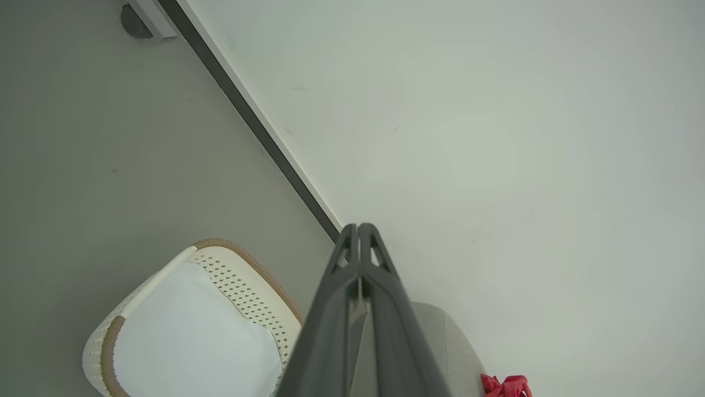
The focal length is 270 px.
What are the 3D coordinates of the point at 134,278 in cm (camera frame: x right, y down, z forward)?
(-34.5, 10.7, 41.2)

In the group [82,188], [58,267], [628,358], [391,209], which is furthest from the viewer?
[628,358]

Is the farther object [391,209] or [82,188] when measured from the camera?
[391,209]

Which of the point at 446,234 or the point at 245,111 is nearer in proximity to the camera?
the point at 245,111

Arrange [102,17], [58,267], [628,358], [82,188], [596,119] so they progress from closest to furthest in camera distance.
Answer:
[58,267] < [82,188] < [102,17] < [596,119] < [628,358]

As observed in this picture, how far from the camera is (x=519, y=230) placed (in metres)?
0.79

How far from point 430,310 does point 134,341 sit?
0.63 metres

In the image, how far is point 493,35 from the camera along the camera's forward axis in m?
0.55

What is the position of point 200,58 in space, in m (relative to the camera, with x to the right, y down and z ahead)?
(-0.393, -0.394, 0.678)

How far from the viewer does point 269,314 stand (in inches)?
19.80

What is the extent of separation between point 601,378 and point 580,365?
0.482ft

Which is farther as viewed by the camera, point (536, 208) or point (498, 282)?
point (498, 282)

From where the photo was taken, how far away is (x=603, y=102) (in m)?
0.57

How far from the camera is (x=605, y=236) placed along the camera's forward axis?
29.27 inches

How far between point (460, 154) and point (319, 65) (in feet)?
1.38

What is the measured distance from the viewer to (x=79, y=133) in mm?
409

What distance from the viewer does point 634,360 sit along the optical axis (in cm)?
100.3

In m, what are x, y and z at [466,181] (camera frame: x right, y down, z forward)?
(0.313, -0.079, 0.737)

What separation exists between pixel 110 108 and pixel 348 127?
0.50 m

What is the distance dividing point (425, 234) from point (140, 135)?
766mm

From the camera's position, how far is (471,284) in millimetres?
943

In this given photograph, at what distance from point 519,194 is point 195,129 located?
837mm

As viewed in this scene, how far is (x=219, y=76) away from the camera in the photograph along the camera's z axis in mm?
696
